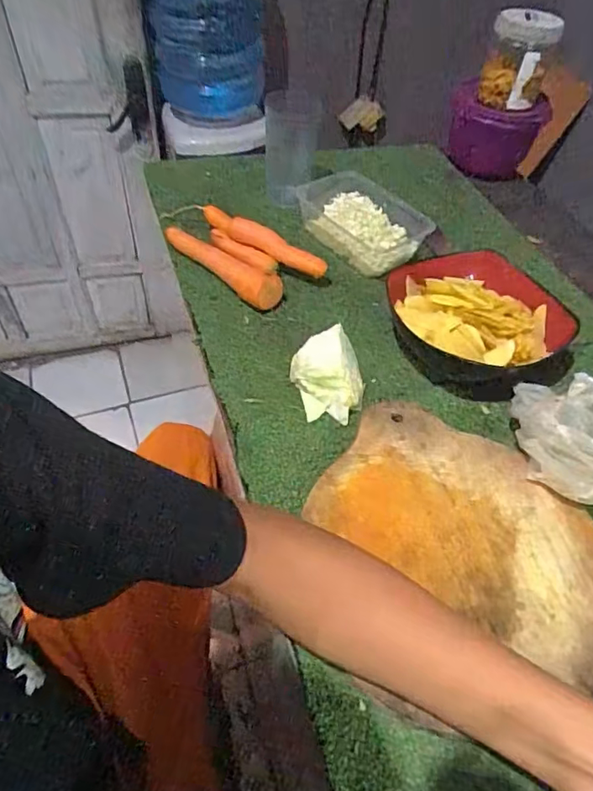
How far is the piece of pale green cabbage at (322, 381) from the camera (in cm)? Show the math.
Edge pixels: (310, 337), (346, 425)
Physical size ≈ 9.4 cm
Size in pixels = √((346 − 310)² + (425 − 337)²) = 95 px
Focal length ≈ 530 px
Distance = focal length × physical size / size in pixels = 530 × 9.4 / 95 = 52.4 cm
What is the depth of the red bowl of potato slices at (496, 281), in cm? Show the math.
Edge pixels: (393, 319), (578, 320)
Physical size ≈ 20.2 cm
Size in pixels = √((578 − 393)² + (320 − 319)²) = 185 px
Distance = focal length × physical size / size in pixels = 530 × 20.2 / 185 = 57.9 cm
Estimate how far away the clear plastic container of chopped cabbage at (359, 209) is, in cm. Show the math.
Edge pixels: (310, 181), (410, 259)
Physical size ≈ 17.3 cm
Size in pixels = √((410 − 310)² + (259 − 181)²) = 127 px
Distance = focal length × physical size / size in pixels = 530 × 17.3 / 127 = 72.2 cm
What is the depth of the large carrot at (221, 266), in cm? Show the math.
Edge pixels: (165, 239), (283, 295)
Physical size ≈ 15.6 cm
Size in pixels = √((283 − 165)² + (295 − 239)²) = 131 px
Distance = focal length × physical size / size in pixels = 530 × 15.6 / 131 = 63.1 cm
